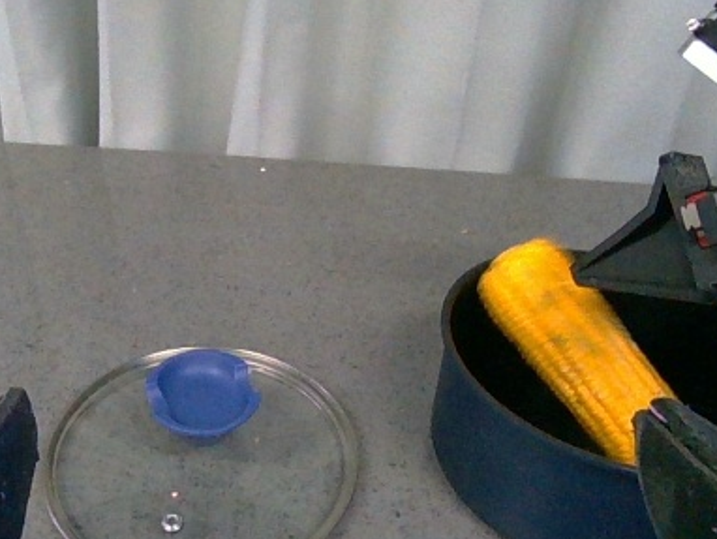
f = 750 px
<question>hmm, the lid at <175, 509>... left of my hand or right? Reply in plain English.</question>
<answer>Horizontally, the lid at <175, 509> is offset from the gripper to the left.</answer>
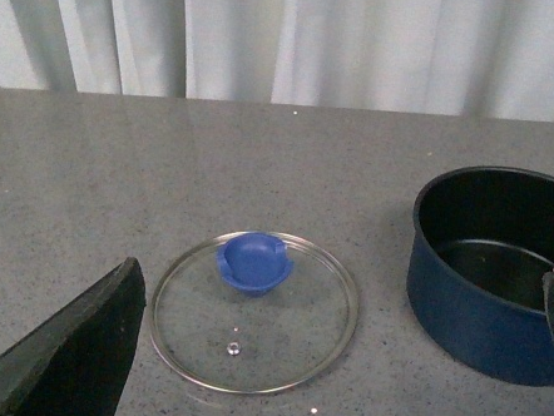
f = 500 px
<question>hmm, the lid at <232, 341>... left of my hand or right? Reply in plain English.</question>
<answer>Horizontally, the lid at <232, 341> is offset from the gripper to the left.</answer>
